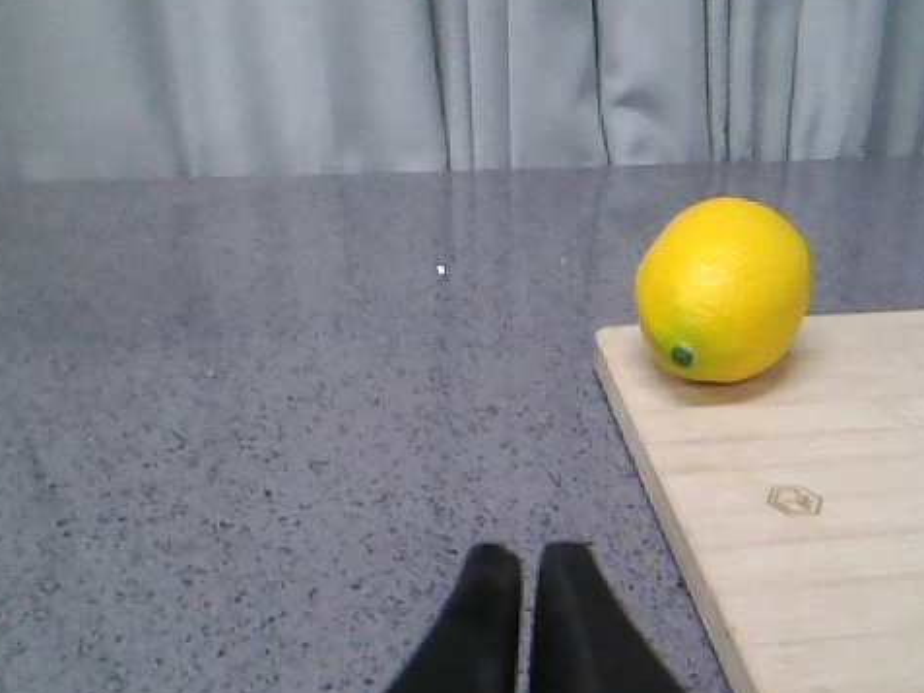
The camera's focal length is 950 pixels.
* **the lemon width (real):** 68 mm
